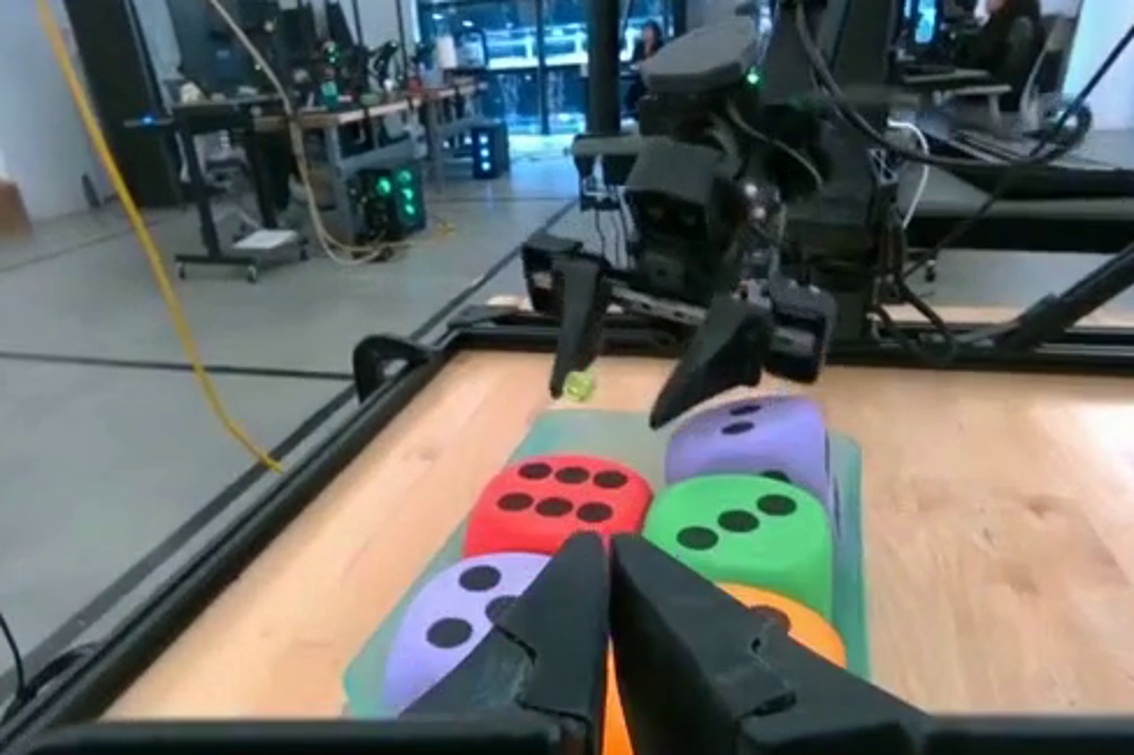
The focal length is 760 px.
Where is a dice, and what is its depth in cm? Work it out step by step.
Pixel: (561, 495)
Opposite edges: (476, 507), (650, 502)
Apparent size = sqrt((650 - 476)^2 + (507 - 502)^2) = 174 px
Actual size: about 8.2 cm
Distance = focal length * actual size / apparent size = 760 * 8.2 / 174 = 35.8 cm
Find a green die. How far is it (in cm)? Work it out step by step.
Pixel: (742, 526)
Opposite edges: (654, 502), (833, 559)
Apparent size = sqrt((833 - 654)^2 + (559 - 502)^2) = 188 px
Actual size: about 8.0 cm
Distance = focal length * actual size / apparent size = 760 * 8.0 / 188 = 32.3 cm
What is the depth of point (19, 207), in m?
5.47
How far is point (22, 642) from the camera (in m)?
1.65
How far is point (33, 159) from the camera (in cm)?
554.4
